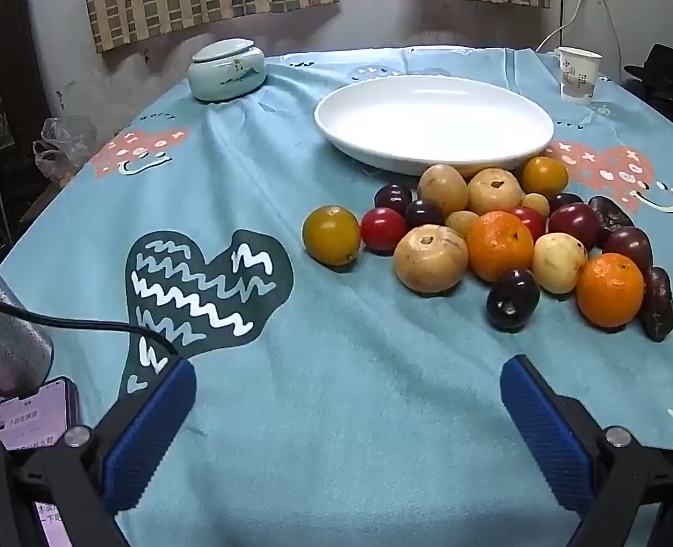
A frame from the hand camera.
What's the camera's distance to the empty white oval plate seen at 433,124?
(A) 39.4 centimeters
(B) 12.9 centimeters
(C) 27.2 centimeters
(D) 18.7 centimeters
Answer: (A)
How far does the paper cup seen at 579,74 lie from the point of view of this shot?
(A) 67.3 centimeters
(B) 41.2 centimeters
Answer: (B)
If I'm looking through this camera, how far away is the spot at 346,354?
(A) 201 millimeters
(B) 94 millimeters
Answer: (A)
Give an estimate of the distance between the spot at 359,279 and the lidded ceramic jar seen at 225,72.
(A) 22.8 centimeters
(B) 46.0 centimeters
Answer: (B)
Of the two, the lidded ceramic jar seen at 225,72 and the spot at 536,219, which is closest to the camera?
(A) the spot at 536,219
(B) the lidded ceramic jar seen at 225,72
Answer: (A)
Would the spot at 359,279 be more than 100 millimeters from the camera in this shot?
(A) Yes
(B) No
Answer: (A)
